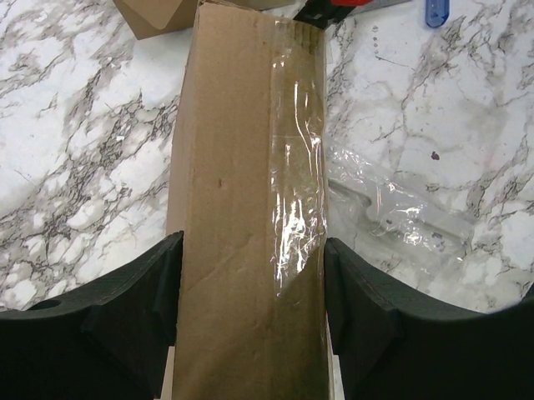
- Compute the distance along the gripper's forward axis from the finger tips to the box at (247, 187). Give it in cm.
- 1.2 cm
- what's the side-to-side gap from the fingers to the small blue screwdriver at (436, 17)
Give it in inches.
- 7.3 in to the right
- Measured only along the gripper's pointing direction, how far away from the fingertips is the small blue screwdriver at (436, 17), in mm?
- 294 mm
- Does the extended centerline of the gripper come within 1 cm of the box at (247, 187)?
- no
